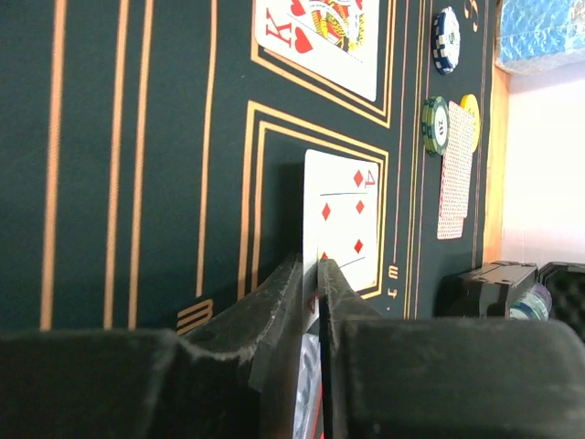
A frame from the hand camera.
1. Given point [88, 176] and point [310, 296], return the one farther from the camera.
point [310, 296]
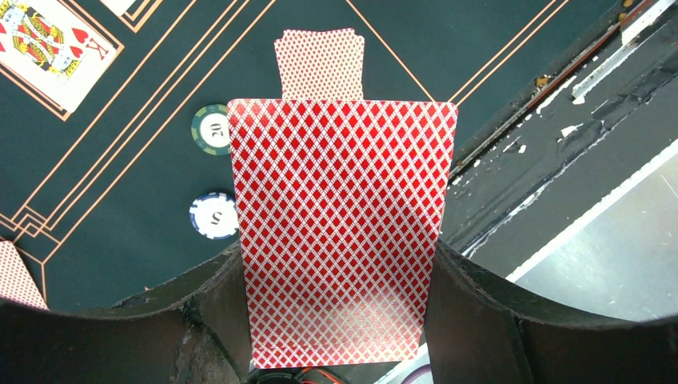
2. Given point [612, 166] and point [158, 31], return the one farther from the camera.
point [612, 166]
